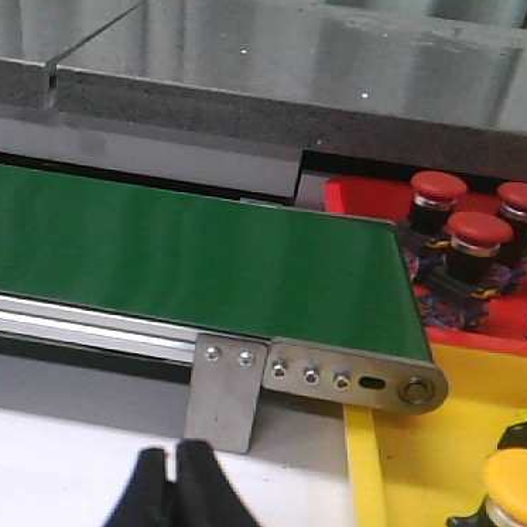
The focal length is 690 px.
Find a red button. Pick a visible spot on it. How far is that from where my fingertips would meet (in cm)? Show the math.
Where the fingertips would meet: at (180, 498), depth ≈ 11.7 cm
Red button: at (434, 184), depth ≈ 48.5 cm
Ahead = object depth - fingertip depth = 48.5 - 11.7 = 36.8 cm
Right of the fingertips ≈ 17.9 cm
Down from the fingertips ≈ -12.0 cm
Total distance = √(ahead² + right² + down²) = √(36.8² + 17.9² + (-12.0)²) = 42.6 cm
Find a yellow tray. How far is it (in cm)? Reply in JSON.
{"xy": [416, 466], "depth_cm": 35.1}
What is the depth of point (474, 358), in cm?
39.7
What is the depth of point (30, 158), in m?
0.67
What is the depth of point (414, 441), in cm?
36.9
